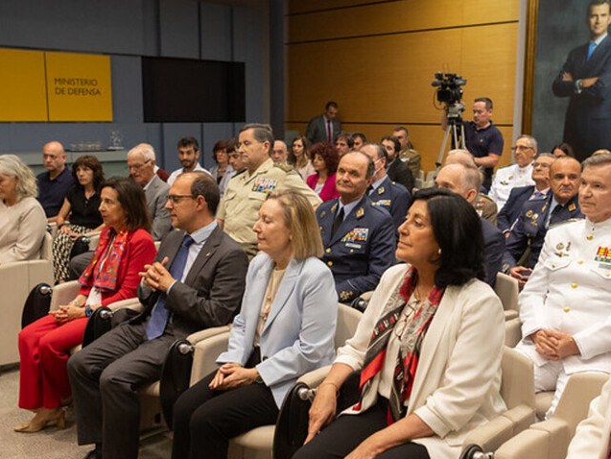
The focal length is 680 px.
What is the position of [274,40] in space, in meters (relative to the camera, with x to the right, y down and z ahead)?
(-0.50, -3.06, 11.08)

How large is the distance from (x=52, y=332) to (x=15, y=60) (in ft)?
19.6

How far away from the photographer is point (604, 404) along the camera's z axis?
1.78m

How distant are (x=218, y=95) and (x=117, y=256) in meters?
7.39

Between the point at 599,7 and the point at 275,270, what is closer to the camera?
the point at 275,270

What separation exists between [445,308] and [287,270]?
0.72m

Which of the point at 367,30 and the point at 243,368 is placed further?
the point at 367,30

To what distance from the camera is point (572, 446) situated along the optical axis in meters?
1.76

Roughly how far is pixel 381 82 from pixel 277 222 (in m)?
7.47

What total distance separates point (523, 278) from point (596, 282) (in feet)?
2.92

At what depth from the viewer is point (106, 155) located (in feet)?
25.7

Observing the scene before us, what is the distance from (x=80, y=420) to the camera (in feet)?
9.63

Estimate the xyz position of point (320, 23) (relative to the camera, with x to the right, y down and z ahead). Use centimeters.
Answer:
(23, -312, 1036)

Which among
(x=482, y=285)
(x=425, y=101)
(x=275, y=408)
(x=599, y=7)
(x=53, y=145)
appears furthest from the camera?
(x=425, y=101)

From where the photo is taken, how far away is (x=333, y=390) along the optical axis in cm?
219

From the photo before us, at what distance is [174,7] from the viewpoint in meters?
9.59

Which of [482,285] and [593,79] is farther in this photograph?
[593,79]

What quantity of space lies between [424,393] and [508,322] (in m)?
0.86

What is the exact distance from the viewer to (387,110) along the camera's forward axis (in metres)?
9.54

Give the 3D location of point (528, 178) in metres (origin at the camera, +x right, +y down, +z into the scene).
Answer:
(1.88, -0.43, 5.73)

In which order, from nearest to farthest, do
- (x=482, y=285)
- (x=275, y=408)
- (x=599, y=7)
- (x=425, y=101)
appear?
(x=482, y=285) < (x=275, y=408) < (x=599, y=7) < (x=425, y=101)

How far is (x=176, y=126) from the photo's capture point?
967cm

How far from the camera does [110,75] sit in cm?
900
